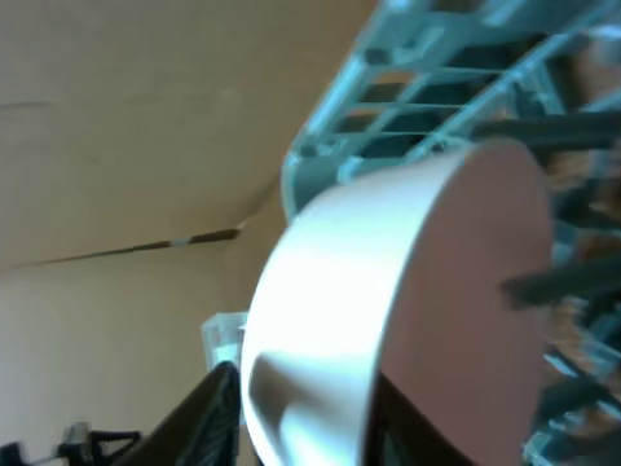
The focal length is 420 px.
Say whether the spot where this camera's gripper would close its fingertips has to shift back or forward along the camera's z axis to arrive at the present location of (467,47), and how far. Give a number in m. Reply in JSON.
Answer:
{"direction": "forward", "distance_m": 0.091}

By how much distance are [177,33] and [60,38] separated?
74 millimetres

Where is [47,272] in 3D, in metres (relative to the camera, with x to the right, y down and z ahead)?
(-0.714, 0.107, 1.105)

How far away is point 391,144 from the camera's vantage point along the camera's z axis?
0.280 meters

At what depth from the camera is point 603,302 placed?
0.180 metres

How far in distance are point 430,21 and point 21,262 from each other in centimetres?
99.1

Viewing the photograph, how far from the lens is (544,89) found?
0.648ft

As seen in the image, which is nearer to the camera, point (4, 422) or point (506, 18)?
point (506, 18)

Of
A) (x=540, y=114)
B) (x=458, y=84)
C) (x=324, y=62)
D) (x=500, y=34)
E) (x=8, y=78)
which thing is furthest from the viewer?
(x=324, y=62)

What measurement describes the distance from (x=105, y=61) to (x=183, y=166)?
227 millimetres

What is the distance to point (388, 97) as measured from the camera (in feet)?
0.704

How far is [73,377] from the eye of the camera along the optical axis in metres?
1.063

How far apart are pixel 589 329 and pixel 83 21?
320 mm

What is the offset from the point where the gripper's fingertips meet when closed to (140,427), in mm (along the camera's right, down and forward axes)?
(-447, 481, 995)

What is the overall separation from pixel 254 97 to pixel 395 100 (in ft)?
0.666

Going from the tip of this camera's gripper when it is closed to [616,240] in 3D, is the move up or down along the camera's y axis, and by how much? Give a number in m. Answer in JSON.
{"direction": "up", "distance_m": 0.031}

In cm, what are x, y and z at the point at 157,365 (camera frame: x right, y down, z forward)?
(-42.3, 36.6, 114.0)

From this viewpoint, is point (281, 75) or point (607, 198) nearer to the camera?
point (607, 198)

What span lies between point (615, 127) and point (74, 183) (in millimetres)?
525

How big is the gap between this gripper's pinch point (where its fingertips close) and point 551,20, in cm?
16.8

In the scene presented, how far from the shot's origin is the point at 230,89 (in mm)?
365

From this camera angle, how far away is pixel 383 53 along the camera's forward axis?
0.586 ft

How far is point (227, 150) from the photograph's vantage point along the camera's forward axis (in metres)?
0.498

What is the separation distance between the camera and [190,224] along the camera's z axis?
83.5 centimetres

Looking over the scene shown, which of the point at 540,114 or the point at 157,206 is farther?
the point at 157,206

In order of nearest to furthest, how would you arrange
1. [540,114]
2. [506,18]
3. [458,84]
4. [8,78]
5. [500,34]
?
[506,18], [500,34], [540,114], [458,84], [8,78]

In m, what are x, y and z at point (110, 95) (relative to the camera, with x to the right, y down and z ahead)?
(-0.163, -0.112, 0.334)
